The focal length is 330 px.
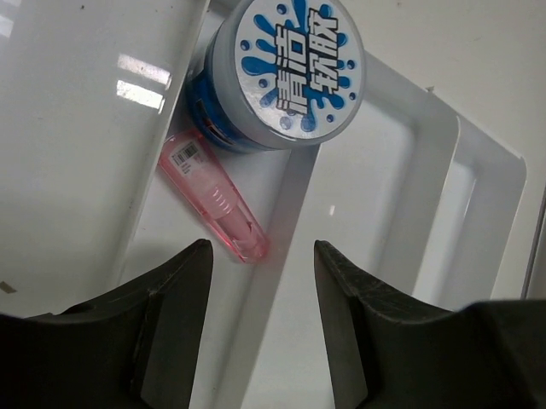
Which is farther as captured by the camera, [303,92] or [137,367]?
[303,92]

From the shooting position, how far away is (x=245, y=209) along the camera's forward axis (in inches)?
7.65

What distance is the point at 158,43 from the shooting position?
171 mm

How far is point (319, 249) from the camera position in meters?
0.129

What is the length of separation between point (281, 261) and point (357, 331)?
0.426 feet

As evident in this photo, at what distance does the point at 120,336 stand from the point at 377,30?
0.252m

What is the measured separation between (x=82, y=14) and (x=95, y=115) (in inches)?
1.83

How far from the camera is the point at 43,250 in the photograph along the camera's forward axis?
161mm

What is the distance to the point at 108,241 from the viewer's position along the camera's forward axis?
6.87 inches

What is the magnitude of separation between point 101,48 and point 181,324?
13.9cm

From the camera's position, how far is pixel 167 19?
172 mm

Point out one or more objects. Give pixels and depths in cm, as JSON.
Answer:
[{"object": "round jar", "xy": [286, 67], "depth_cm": 12.8}]

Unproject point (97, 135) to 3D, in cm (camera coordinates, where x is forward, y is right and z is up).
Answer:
(16.6, -8.9, 3.7)

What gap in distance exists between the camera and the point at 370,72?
209mm

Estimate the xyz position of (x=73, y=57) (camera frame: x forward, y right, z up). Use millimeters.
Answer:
(156, -95, 72)

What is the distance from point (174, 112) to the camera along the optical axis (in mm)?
178

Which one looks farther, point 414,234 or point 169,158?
point 414,234
